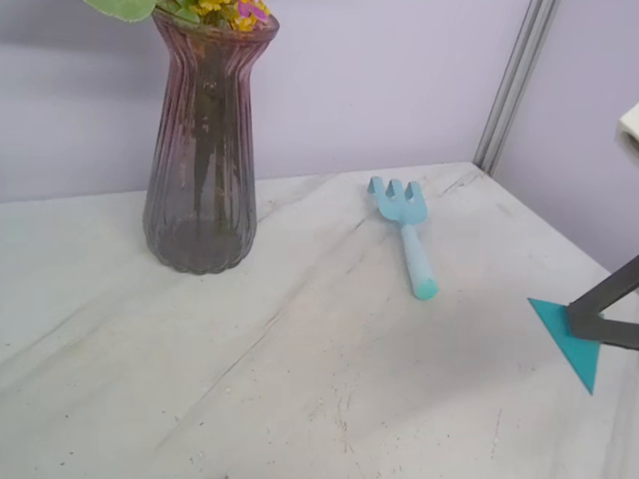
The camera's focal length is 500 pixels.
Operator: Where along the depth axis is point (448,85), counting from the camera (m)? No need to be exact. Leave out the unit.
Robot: 0.76
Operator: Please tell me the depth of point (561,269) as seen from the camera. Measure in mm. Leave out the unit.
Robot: 624
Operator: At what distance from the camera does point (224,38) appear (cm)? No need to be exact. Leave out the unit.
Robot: 38
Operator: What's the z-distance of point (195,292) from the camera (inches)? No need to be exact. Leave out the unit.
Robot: 19
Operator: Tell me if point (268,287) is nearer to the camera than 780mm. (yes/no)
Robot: yes
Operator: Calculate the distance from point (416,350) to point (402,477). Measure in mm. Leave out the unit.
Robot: 126
